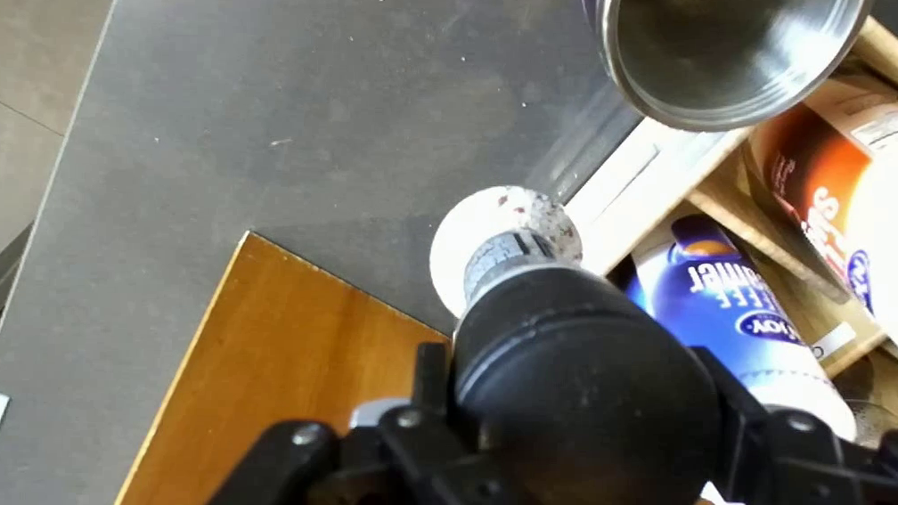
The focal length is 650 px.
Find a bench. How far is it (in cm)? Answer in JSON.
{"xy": [305, 155], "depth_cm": 41.0}
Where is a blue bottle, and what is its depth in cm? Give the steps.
Position in the image: (719, 304)
Endpoints: (660, 249), (856, 421)
Size in the image = √((856 − 660)² + (421 − 249)²) = 261 px
Physical size ≈ 13.0 cm
Depth = focal length × physical size / size in the image = 650 × 13.0 / 261 = 32.4 cm
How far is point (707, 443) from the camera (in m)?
0.14
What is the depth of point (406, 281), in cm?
47.0
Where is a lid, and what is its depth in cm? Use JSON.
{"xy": [581, 349], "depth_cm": 12.8}
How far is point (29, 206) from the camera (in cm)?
147.9
